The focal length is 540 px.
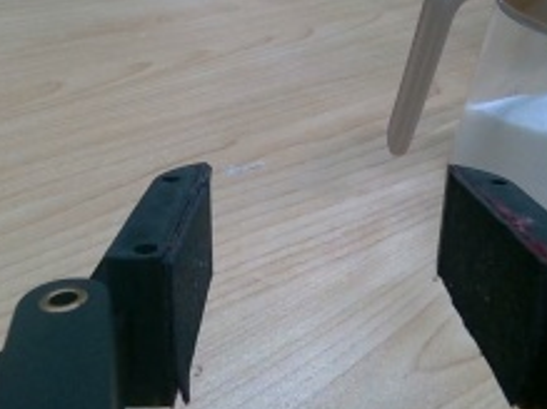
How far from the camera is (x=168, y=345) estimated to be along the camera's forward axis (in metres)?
0.07

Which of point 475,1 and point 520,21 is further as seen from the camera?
point 475,1

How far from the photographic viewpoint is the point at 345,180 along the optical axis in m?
0.23

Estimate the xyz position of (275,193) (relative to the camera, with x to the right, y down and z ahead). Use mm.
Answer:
(1, -5, 217)

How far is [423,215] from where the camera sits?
0.694ft

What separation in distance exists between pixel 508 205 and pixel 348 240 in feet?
0.38

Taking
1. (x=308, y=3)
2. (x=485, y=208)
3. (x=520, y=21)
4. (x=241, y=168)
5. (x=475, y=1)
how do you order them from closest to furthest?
(x=485, y=208)
(x=520, y=21)
(x=241, y=168)
(x=308, y=3)
(x=475, y=1)

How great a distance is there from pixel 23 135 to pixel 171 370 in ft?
0.64

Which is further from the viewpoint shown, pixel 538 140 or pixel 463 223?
pixel 538 140

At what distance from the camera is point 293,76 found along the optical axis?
0.30 metres

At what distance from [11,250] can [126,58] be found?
0.16 metres

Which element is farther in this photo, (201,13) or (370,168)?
(201,13)

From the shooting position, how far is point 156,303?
7.3 cm

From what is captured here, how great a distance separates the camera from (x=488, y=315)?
85mm

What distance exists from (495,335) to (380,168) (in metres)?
0.16

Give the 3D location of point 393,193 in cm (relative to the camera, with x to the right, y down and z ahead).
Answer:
(4.9, -0.5, 22.2)

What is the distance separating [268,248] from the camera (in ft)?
0.63

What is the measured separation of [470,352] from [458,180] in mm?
89

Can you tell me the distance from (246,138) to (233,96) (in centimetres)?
4.2

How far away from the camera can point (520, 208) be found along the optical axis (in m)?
0.08

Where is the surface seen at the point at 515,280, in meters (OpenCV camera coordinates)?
(0.034, 0.011, 0.077)

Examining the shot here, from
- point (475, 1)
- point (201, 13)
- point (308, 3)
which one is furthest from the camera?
point (475, 1)

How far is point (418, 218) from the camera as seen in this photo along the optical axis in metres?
0.21
